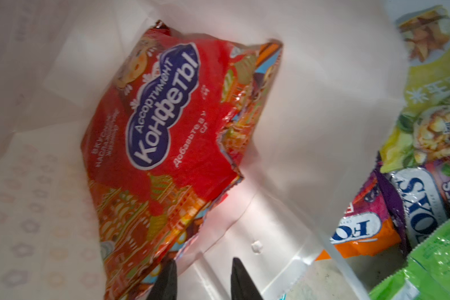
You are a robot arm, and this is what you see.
What advance is still needed to bring the fingertips level with the red candy packet at x=159, y=121? Answer: 103 mm
Compared with the jaws, is the red candy packet at x=159, y=121 on the left or the right? Answer: Left
Vertically, in the gripper's view, how far is the red candy packet at x=159, y=121 from the jaws' center line? Answer: Up: 39 mm
